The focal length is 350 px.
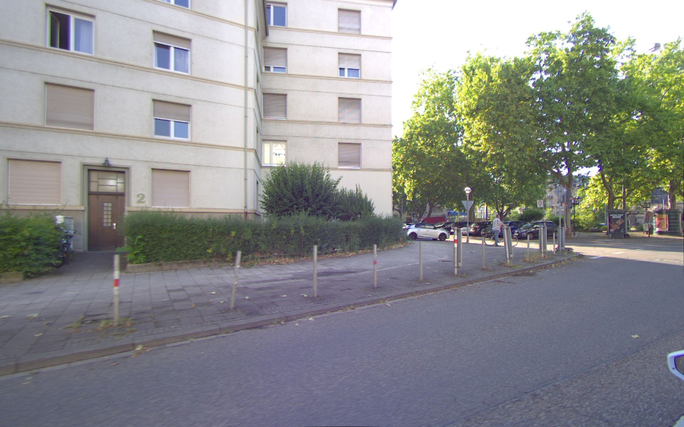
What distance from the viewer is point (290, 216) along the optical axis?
12403 mm

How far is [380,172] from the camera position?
2449 cm

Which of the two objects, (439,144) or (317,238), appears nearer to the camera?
(317,238)

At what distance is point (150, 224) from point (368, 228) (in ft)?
28.7

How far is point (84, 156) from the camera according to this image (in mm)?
14419

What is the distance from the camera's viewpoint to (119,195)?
50.4 ft

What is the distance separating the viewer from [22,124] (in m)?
13.4

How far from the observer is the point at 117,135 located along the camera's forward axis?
14975 mm

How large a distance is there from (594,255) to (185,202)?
57.1ft

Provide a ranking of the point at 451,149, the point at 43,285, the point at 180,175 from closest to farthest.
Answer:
the point at 43,285
the point at 180,175
the point at 451,149

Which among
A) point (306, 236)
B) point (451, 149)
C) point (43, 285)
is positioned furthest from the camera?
point (451, 149)

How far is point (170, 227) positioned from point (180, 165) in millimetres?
7562

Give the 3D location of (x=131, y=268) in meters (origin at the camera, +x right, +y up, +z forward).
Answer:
(-5.46, -1.29, 8.98)

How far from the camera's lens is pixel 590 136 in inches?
1079

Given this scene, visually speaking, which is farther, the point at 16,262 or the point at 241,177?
the point at 241,177

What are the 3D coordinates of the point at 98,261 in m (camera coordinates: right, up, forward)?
(-7.54, -1.32, 10.76)

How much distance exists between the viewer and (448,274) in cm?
872

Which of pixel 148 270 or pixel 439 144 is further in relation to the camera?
pixel 439 144

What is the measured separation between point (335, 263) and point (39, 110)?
13.1 meters

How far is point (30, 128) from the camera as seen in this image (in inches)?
533

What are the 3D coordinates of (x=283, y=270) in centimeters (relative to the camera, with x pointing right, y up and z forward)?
(-166, -141, 946)

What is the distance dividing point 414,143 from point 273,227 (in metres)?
33.1

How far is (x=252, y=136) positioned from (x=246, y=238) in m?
9.25
